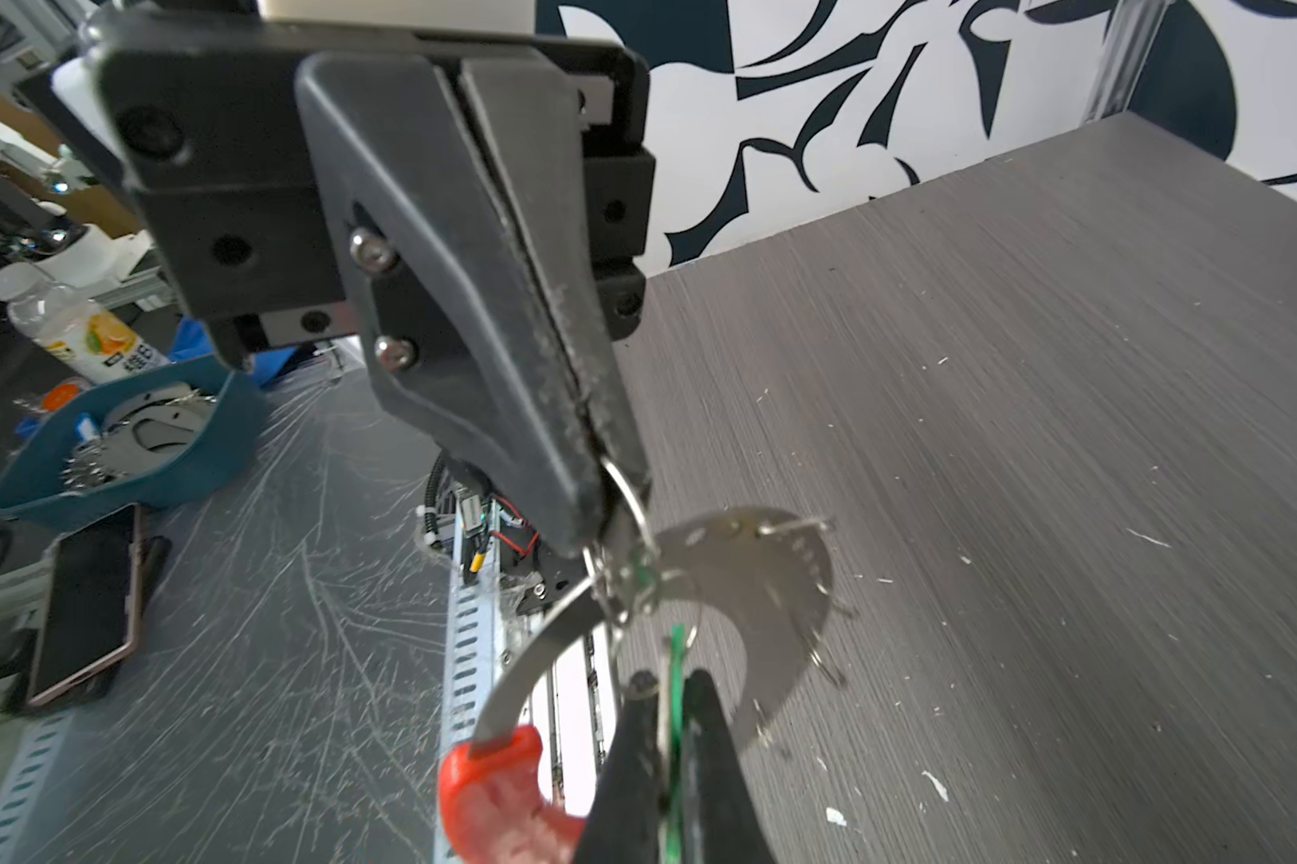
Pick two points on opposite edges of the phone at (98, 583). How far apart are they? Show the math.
Actual size ≈ 16.2 cm
Edges: (79, 683), (113, 512)
Size in pixels = √((113 - 79)² + (683 - 512)²) = 174 px
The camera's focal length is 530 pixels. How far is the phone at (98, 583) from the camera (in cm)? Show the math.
Distance from the camera = focal length × actual size / size in pixels = 530 × 16.2 / 174 = 49.3 cm
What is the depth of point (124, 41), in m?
0.075
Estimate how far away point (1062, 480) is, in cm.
39.6
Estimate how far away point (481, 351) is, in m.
0.075
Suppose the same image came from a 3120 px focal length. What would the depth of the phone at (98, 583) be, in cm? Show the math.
Distance from the camera = focal length × actual size / size in pixels = 3120 × 16.2 / 174 = 290.5 cm
